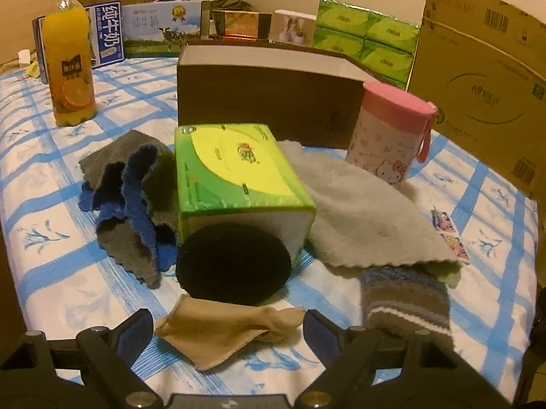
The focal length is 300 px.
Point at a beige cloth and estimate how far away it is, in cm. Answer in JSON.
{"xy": [207, 331], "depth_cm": 18.5}
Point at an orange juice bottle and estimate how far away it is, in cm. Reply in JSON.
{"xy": [64, 28], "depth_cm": 34.6}
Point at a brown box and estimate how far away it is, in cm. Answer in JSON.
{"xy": [307, 94], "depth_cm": 36.1}
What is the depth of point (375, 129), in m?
0.288
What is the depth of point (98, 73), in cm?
72.2
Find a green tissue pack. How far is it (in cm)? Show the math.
Position in the image: (236, 175)
Edges: (178, 193), (306, 191)
Span in pixels = √((306 − 178)² + (193 − 191)²) = 128 px
Physical span ≈ 9.4 cm
Depth = focal length × physical span ÷ span in pixels = 300 × 9.4 ÷ 128 = 22.0 cm
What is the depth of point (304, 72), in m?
0.337
